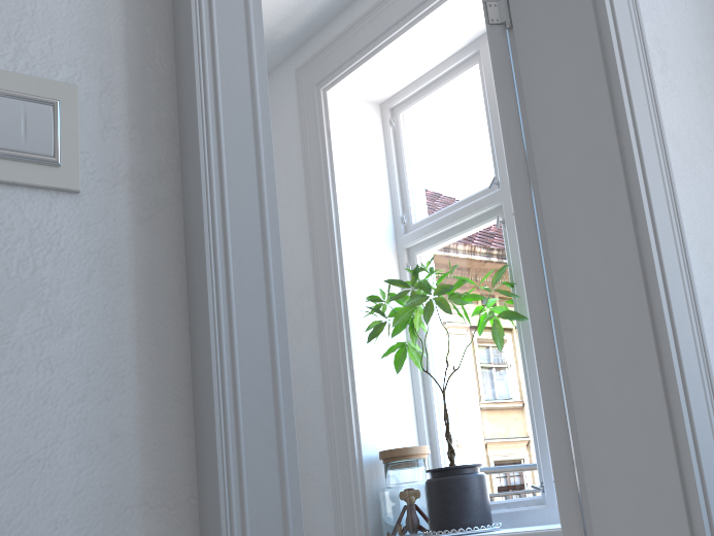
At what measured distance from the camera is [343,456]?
3.63 meters

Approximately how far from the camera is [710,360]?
1.56m

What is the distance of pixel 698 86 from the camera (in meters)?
1.90

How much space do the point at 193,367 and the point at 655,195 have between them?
0.95 metres

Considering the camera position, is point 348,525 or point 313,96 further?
point 313,96

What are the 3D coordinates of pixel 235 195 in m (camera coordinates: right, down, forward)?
(-0.14, -0.09, 1.09)

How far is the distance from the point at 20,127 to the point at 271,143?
290mm

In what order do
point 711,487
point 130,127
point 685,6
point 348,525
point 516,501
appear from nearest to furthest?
point 130,127 < point 711,487 < point 685,6 < point 516,501 < point 348,525

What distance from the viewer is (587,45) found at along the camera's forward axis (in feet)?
5.59

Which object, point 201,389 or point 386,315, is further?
point 386,315

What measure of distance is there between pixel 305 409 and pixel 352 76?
1.42 m

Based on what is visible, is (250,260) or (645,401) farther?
(645,401)

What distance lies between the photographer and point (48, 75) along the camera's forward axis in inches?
41.1

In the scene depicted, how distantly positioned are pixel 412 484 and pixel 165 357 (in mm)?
2502

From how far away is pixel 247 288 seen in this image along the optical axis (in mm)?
1061

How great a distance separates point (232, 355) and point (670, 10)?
1368 millimetres

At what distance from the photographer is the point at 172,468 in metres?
1.00

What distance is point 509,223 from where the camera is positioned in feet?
11.2

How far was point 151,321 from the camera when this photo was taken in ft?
3.39

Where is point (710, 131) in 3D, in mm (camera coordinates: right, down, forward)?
(744, -288, 1879)

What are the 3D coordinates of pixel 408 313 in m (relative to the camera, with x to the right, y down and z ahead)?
(0.20, 0.17, 3.48)

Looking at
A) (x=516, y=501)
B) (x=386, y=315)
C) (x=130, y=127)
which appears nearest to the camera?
(x=130, y=127)

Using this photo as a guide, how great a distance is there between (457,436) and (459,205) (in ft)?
3.06
